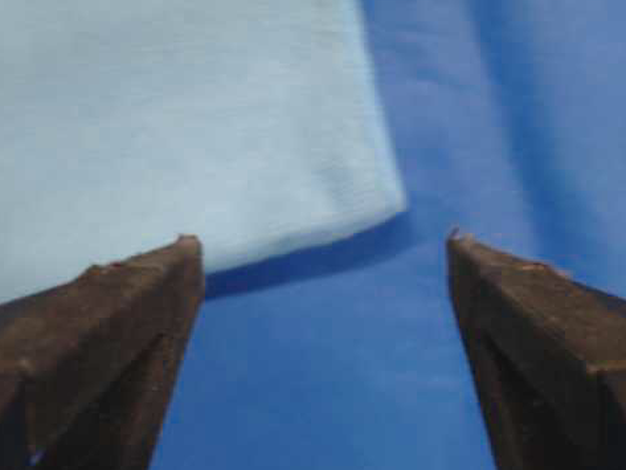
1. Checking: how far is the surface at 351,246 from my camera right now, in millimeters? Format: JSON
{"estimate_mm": 245}
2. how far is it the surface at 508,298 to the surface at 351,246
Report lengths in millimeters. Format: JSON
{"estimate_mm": 132}
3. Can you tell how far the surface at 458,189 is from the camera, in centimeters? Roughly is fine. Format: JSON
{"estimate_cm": 24}
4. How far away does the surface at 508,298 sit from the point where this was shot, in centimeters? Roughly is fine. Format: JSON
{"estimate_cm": 11}
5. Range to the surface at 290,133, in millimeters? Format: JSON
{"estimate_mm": 246}
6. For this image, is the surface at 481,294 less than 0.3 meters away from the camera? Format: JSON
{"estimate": true}
